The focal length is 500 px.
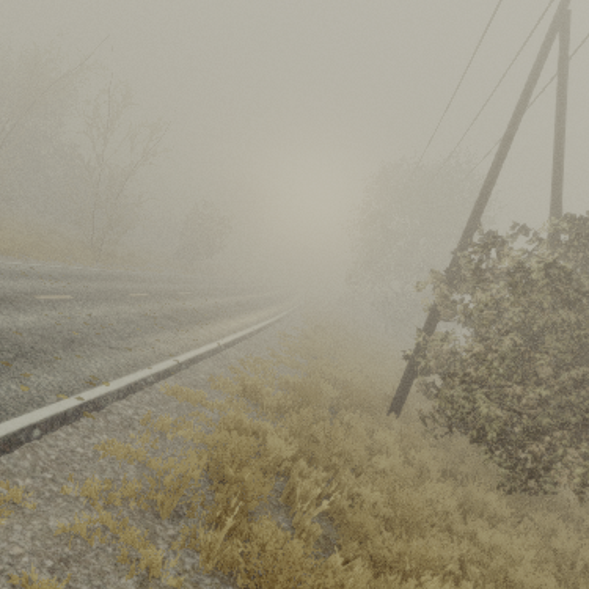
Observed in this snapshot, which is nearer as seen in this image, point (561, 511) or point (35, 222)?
point (561, 511)

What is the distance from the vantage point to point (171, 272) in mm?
33530

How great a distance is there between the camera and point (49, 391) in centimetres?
636

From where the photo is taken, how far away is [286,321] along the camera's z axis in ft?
88.4

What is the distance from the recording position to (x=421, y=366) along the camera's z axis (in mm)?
12689

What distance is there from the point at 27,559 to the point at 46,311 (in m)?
7.20

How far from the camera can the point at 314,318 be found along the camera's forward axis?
106 ft

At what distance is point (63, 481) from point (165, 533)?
45.4 inches

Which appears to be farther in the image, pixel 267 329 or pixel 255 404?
pixel 267 329

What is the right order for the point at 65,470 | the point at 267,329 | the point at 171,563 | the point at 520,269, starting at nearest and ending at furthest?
the point at 171,563 → the point at 65,470 → the point at 520,269 → the point at 267,329

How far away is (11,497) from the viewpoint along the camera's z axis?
4.22m

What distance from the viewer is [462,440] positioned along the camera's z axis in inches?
429

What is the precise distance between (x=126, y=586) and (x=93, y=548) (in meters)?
0.47

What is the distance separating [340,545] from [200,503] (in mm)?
1692

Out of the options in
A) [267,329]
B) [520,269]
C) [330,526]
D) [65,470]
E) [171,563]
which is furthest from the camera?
[267,329]

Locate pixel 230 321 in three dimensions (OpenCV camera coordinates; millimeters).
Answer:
(-2427, 947, 18343)

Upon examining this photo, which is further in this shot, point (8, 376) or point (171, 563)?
point (8, 376)

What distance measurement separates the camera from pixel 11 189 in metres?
33.8

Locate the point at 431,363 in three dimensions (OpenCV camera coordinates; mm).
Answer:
(3101, 1570, 12180)

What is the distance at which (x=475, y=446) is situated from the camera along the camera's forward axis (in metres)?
11.2

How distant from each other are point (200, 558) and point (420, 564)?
226 centimetres

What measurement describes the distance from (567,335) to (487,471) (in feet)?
9.14

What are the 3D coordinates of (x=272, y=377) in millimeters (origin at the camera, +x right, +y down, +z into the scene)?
(-580, 1969, 12170)
